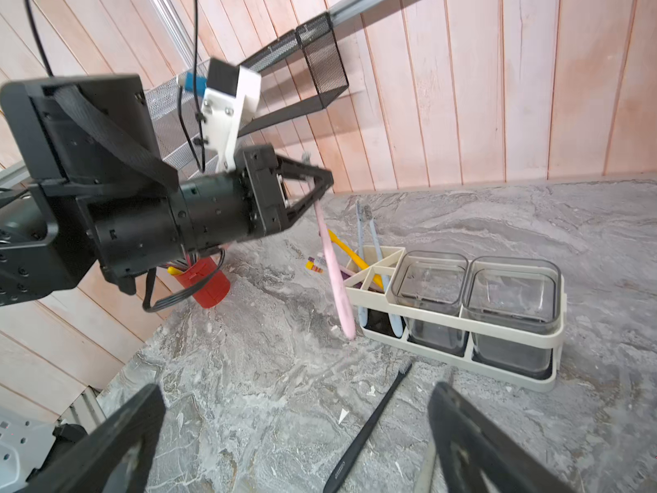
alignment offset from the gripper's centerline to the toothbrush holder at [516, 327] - Right: 212 millimetres and down: 101 millimetres.
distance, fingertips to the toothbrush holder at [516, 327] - 276 millimetres.
